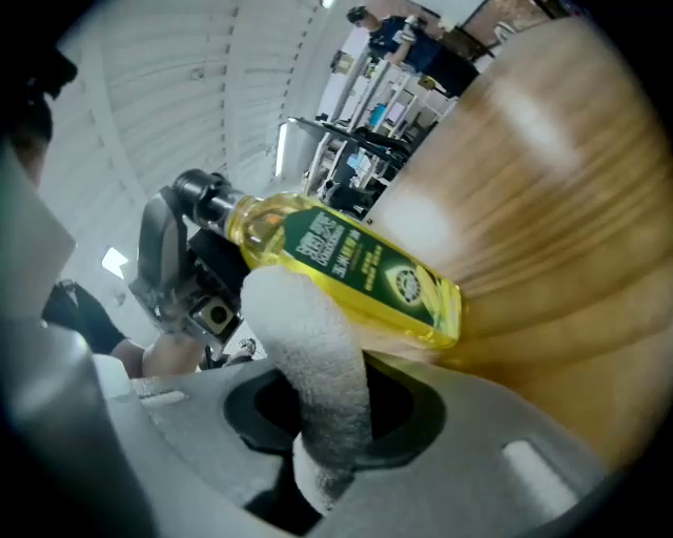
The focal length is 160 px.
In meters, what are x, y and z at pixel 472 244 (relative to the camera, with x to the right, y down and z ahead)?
(0.114, -0.022, 0.112)

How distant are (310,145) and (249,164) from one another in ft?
5.554

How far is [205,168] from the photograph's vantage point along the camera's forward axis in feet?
5.448

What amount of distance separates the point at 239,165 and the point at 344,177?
1.860 meters

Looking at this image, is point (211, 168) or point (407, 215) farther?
point (211, 168)

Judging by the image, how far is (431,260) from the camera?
0.158 metres

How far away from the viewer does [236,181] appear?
2272 mm

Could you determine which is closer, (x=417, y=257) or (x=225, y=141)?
(x=417, y=257)

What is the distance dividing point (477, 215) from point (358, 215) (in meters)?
2.599

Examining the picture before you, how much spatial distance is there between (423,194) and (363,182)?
7.850 feet

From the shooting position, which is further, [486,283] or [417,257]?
[417,257]

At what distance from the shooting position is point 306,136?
121.32 inches

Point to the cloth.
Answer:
(315, 347)

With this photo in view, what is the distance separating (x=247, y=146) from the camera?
218.8 cm

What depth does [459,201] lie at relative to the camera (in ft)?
0.482

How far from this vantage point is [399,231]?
26.9cm

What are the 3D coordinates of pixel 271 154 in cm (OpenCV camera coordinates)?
(-151.3, -261.2, 298.9)

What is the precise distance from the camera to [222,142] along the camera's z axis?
163.8 centimetres
